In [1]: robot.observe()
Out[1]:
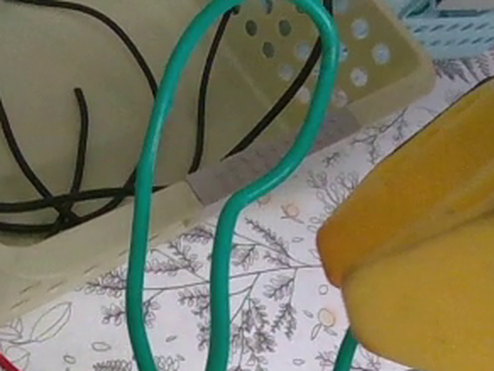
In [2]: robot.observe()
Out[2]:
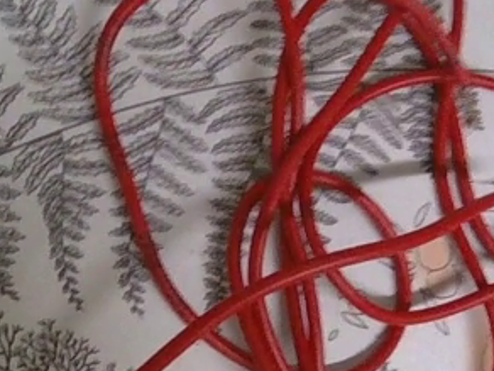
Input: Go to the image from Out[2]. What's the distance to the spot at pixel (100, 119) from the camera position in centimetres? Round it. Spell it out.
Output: Thirteen centimetres.
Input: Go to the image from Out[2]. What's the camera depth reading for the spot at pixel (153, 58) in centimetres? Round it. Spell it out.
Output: Fourteen centimetres.
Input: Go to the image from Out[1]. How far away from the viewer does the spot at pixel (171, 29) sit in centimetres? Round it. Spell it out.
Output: Thirty-four centimetres.
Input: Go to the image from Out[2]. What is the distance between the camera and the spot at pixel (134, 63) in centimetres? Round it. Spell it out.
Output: Fourteen centimetres.
